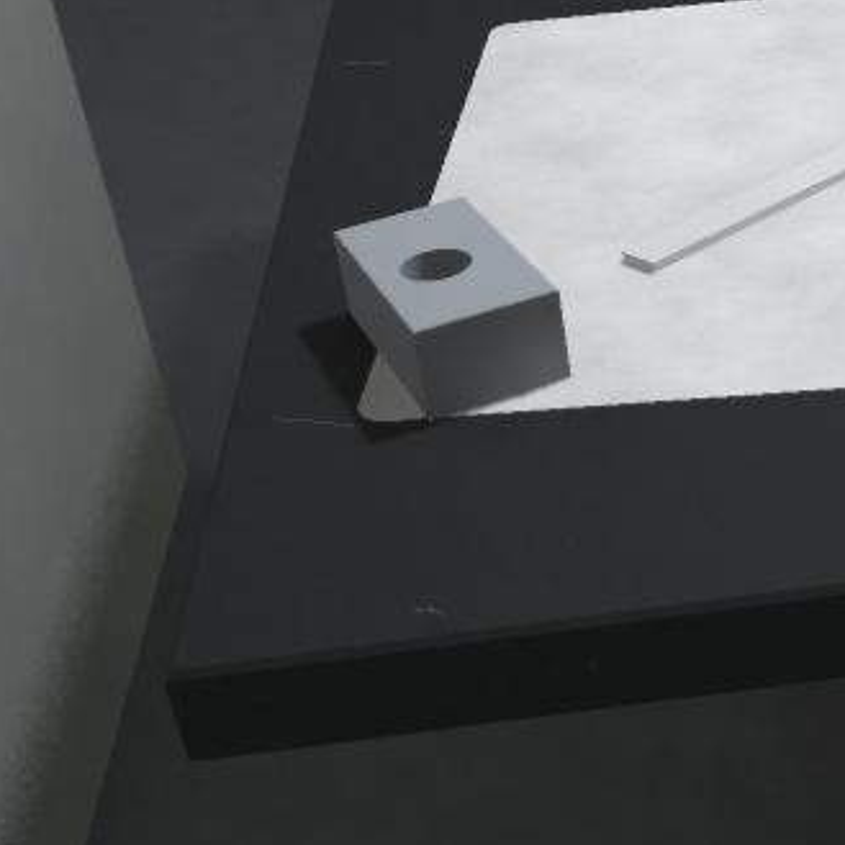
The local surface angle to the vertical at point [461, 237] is 88 deg.
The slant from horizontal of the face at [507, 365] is 90 deg.
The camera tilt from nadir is 61 deg.
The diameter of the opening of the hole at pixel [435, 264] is 2.3 cm.
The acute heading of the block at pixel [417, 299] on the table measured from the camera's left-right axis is 72 deg.
